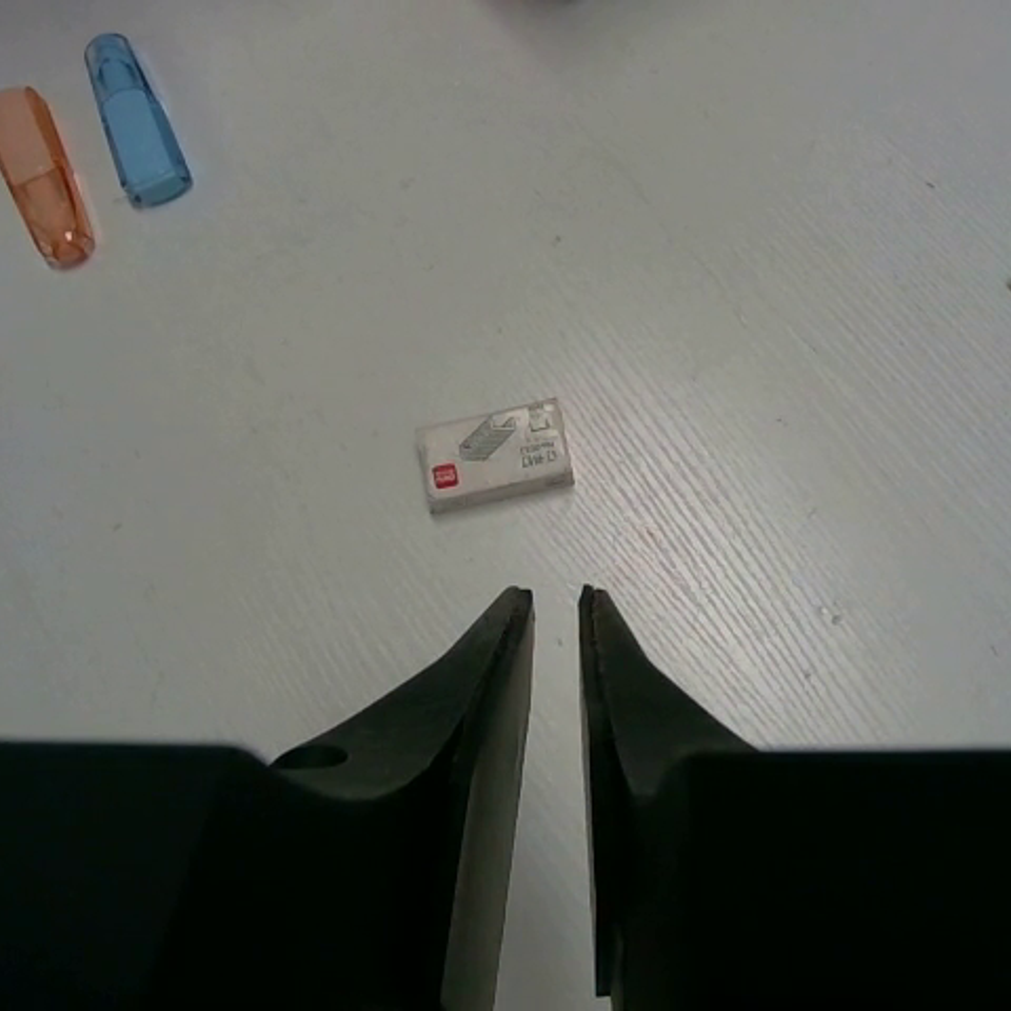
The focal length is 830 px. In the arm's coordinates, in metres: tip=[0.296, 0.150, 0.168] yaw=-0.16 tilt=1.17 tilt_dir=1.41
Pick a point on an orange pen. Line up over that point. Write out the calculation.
Orange pen: at (15, 121)
Going straight down, the gripper lands at: (574, 682)
Offset right in the picture ≈ -0.240 m
Offset up in the picture ≈ 0.231 m
Picture right, in the arm's axes = (cos(yaw), sin(yaw)) = (cos(-0.16), sin(-0.16)) = (0.987, -0.159)
Picture up, in the arm's axes = (-sin(yaw), cos(yaw)) = (0.159, 0.987)
Move = offset right · picture right + offset up · picture up = -0.240 · (0.987, -0.159) + 0.231 · (0.159, 0.987) = (-0.200, 0.266) m
New position = tip + move = (0.296, 0.150) + (-0.200, 0.266) = (0.096, 0.416) m
Distance to move = √((-0.200)² + 0.266²) = 0.333 m
Already lined up (within 0.02 m)? 0.333 ≥ 0.02, so no
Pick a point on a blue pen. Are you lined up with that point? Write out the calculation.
Blue pen: at (148, 156)
Going straight down, the gripper lands at: (574, 682)
Offset right in the picture ≈ -0.180 m
Offset up in the picture ≈ 0.212 m
Picture right, in the arm's axes = (cos(yaw), sin(yaw)) = (cos(-0.16), sin(-0.16)) = (0.987, -0.159)
Picture up, in the arm's axes = (-sin(yaw), cos(yaw)) = (0.159, 0.987)
Move = offset right · picture right + offset up · picture up = -0.180 · (0.987, -0.159) + 0.212 · (0.159, 0.987) = (-0.144, 0.238) m
New position = tip + move = (0.296, 0.150) + (-0.144, 0.238) = (0.152, 0.388) m
Distance to move = √((-0.144)² + 0.238²) = 0.278 m
Lined up (within 0.02 m)? 0.278 ≥ 0.02, so no
